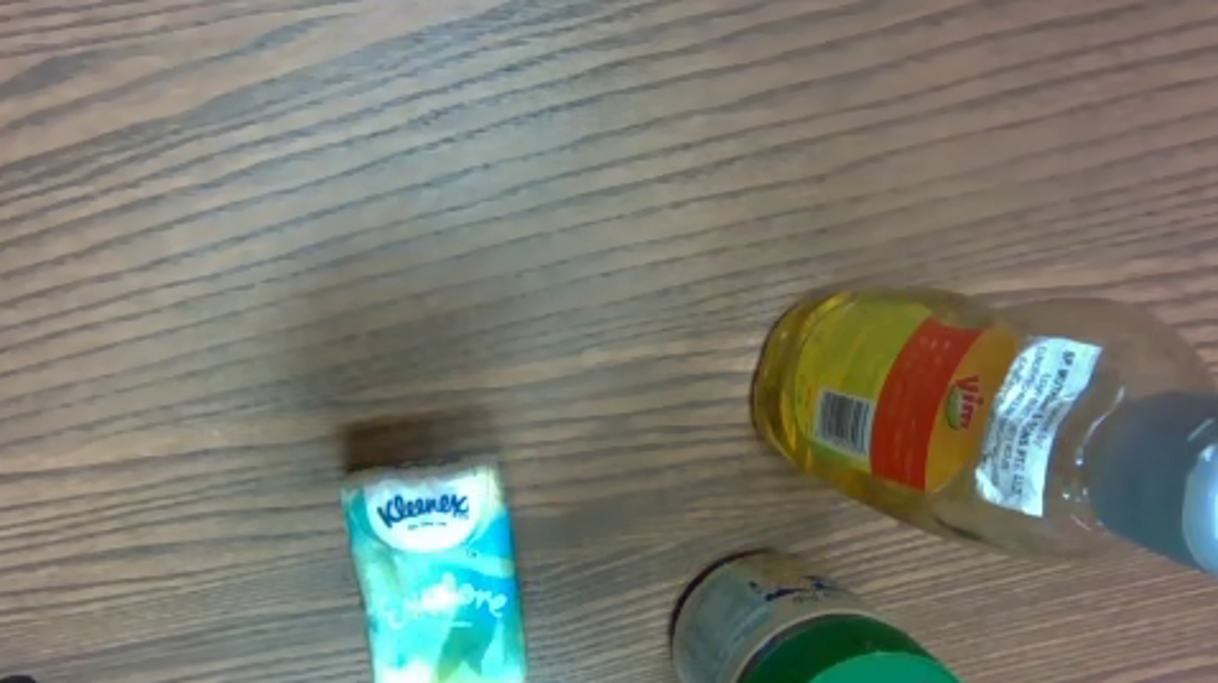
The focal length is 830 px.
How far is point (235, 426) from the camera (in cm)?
27.8
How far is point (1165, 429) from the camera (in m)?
0.144
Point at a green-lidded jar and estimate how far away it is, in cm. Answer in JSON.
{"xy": [796, 668], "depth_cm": 22.8}
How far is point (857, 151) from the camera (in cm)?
28.2
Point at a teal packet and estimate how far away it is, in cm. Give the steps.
Position in the image: (429, 516)
Opposite edges: (362, 590), (513, 565)
Span in the image = sqrt((513 - 362)^2 + (590 - 565)^2) = 153 px
Actual span: about 4.9 cm
Depth = focal length * actual span / span in the image = 830 * 4.9 / 153 = 26.6 cm
